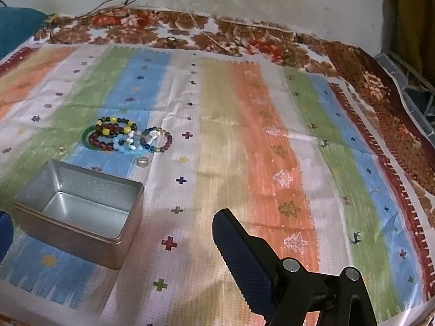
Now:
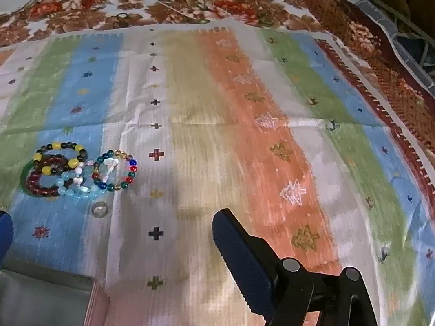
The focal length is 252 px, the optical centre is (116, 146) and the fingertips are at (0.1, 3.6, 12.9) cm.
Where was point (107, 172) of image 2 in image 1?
[151, 139]
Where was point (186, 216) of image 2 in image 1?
[203, 174]
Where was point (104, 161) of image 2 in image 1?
[150, 132]
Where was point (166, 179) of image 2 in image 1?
[192, 151]
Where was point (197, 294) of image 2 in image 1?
[206, 221]
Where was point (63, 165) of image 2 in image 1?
[119, 130]
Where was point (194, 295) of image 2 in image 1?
[204, 221]
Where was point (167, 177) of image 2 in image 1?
[193, 150]
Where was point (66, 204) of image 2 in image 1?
[117, 155]
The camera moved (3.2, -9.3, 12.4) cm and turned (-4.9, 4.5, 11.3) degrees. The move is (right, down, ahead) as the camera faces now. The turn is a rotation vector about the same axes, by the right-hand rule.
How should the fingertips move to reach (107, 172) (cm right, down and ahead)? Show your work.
Match in image 1: (151, 139)
Lens distortion: small
Without the rotation = (151, 139) rotated by (4.9, -4.5, -11.3) degrees = (127, 113)
Disparity in y = 113 - 172 = -59 px
Pixels from centre = 113 - 146 = -33 px
Depth = (focal length * move down - pixels from centre * move ahead) / disparity = (252 * (-9.3) - (-33) * 12.4) / (-59) = (-2343.6 - (-409.2)) / (-59) = -1934.4 / (-59) = 32.8 cm
Right of the camera = (x - centre x) * depth / focal length = (107 - 116) * 32.8 / 252 = -1.2 cm
Down from the camera = (y - centre y) * depth / focal length = (172 - 146) * 32.8 / 252 = 3.4 cm
From the fingertips = (right, down, depth) - fingertips = (-1.2, 3.4, 32.8) - (0.1, 3.6, 12.9) = (-1.3, -0.2, 19.9) cm
Between the fingers? no
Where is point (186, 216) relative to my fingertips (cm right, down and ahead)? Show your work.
Match in image 1: (203, 174)
Lens distortion: small
Without the rotation = (203, 174) rotated by (4.9, -4.5, -11.3) degrees = (183, 137)
Disparity in y = 137 - 216 = -79 px
Pixels from centre = 137 - 146 = -9 px
Depth = (focal length * move down - pixels from centre * move ahead) / disparity = (252 * (-9.3) - (-9) * 12.4) / (-79) = (-2343.6 - (-111.6)) / (-79) = -2232 / (-79) = 28.3 cm
Right of the camera ≈ 8.3 cm
Down from the camera ≈ 8.2 cm
From the fingertips = (right, down, depth) - fingertips = (8.3, 8.2, 28.3) - (0.1, 3.6, 12.9) = (8.2, 4.6, 15.4) cm
Between the fingers? no
